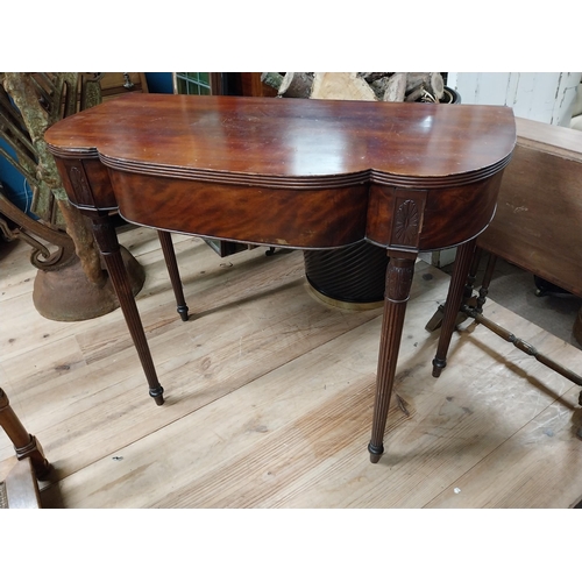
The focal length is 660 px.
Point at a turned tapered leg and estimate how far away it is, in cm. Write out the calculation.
Pixel: (389, 343)
Opposite edges: (373, 462), (403, 253)
Span in the image = √((403 − 373)² + (462 − 253)²) = 211 px
Real span ≈ 53.0 cm
Depth = focal length × real span / span in the image = 660 × 53.0 / 211 = 165.8 cm
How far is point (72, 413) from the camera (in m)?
2.17
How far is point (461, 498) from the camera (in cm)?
186.0
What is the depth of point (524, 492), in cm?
186.3
